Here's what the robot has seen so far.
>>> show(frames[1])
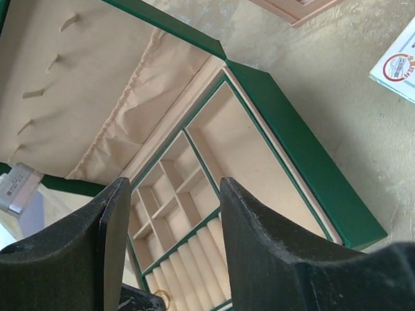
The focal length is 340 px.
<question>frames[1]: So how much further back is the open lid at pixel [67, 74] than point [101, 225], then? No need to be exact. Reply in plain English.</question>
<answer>Depth difference is 0.19 metres.</answer>
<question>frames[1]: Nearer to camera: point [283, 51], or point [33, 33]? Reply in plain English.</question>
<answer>Point [33, 33] is closer.</answer>
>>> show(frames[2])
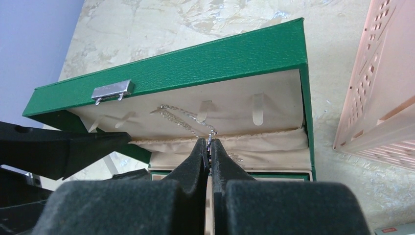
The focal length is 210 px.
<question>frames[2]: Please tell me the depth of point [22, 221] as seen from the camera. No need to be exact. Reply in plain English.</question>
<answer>About 0.12 metres from the camera.</answer>
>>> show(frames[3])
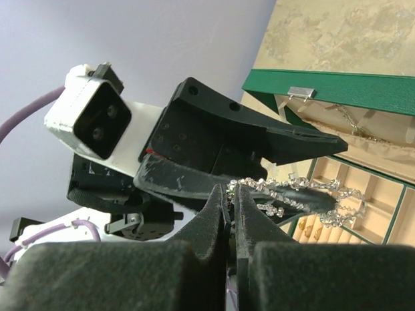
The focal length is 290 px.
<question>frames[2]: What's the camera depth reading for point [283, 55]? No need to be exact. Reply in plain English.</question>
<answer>0.10 metres or so.</answer>
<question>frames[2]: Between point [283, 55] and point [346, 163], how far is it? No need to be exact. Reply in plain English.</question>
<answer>Just about 0.23 metres.</answer>
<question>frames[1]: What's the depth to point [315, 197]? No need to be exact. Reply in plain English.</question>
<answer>About 0.23 metres.</answer>
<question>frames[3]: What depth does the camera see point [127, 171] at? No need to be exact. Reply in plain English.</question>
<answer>It's 0.21 metres away.</answer>
